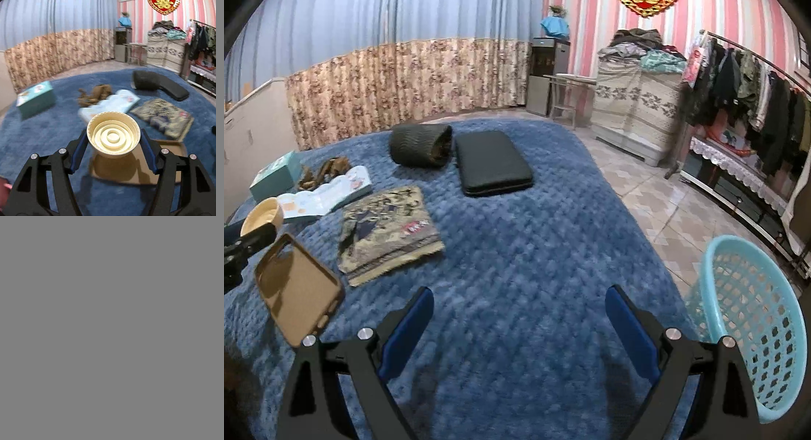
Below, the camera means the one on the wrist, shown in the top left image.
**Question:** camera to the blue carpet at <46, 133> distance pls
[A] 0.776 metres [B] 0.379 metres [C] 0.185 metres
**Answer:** [C]

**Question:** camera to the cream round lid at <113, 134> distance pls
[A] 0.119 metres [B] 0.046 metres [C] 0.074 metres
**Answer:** [A]

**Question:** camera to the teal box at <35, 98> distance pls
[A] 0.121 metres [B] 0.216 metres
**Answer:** [B]

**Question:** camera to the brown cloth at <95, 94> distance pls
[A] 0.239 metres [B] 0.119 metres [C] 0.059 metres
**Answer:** [A]

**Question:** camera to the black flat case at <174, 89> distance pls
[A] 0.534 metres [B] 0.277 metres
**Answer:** [B]

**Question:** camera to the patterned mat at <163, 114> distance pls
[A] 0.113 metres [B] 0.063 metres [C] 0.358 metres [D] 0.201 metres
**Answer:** [D]

